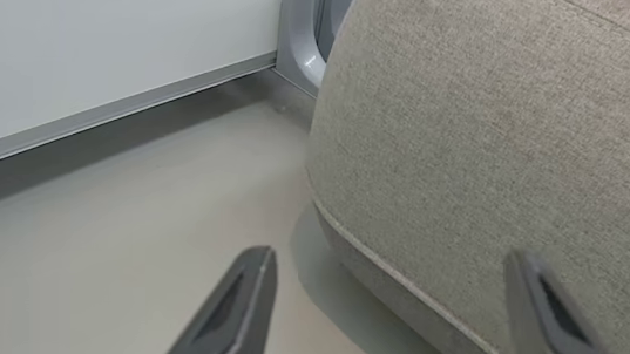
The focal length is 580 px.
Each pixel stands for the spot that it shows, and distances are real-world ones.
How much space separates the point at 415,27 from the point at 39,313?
37.0cm

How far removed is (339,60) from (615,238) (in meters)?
0.213

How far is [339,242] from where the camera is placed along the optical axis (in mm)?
448

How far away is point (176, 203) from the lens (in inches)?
23.26

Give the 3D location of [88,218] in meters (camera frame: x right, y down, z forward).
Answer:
(-0.211, 0.040, 0.559)

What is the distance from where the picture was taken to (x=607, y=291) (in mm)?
286

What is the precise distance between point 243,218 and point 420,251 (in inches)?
10.08

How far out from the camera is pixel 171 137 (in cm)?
67.0

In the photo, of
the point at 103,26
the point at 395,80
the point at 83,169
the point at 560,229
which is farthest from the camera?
the point at 83,169

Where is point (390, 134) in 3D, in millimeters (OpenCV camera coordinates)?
(49, -28, 365)

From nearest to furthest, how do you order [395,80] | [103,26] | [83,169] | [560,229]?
[560,229], [395,80], [103,26], [83,169]

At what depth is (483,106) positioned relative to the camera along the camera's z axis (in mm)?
312

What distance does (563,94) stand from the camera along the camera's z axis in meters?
0.285

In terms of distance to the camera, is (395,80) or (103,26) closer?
(395,80)

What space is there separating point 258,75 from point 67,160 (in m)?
0.278

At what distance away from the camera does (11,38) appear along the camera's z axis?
0.477 m

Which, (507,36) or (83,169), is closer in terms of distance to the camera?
(507,36)

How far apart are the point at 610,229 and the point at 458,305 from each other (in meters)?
0.124

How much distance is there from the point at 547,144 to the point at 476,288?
4.29 inches

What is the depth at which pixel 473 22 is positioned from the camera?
316 mm

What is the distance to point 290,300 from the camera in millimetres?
517

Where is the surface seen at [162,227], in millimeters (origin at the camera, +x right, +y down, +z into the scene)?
(-144, 49, 563)
